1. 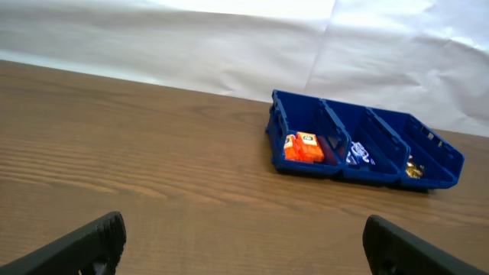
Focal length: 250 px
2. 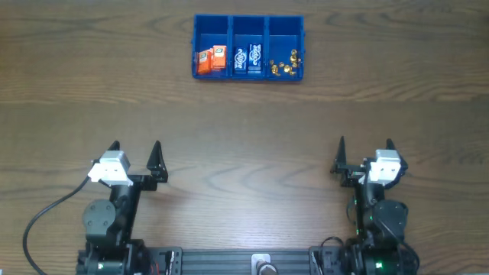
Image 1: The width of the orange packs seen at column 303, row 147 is 3.8 centimetres.
